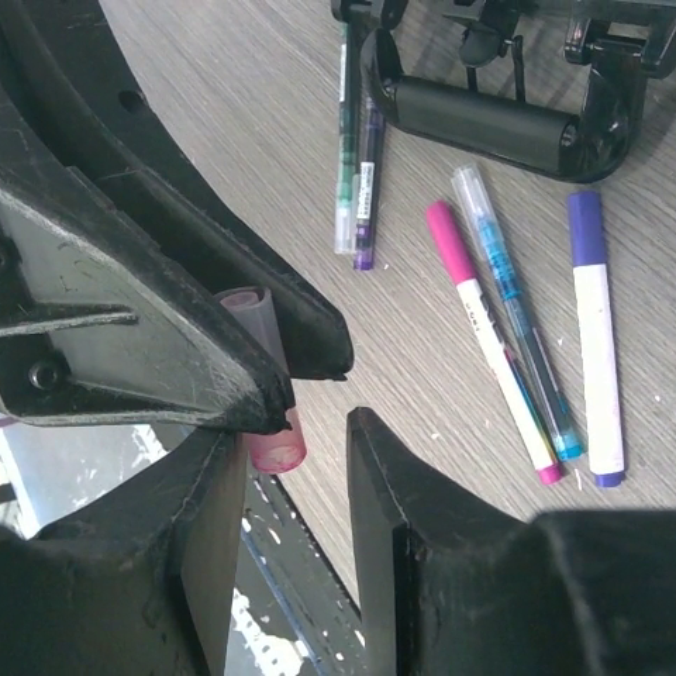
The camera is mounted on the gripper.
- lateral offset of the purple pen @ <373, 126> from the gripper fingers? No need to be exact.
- 4 cm to the right
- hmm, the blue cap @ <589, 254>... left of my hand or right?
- right
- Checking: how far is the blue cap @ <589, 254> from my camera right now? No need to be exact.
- 25 cm
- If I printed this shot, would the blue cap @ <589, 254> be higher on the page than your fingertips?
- yes
